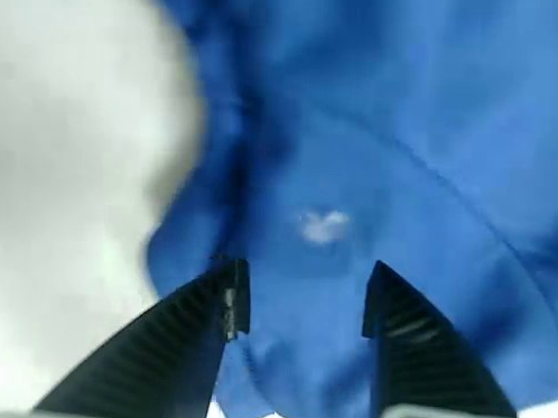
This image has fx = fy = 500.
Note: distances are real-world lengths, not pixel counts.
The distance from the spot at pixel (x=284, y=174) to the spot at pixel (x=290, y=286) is four centimetres.
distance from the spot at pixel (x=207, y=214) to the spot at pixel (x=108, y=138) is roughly four centimetres
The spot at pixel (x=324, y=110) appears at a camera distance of fourteen centimetres.
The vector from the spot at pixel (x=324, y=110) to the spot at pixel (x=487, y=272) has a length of seven centimetres.
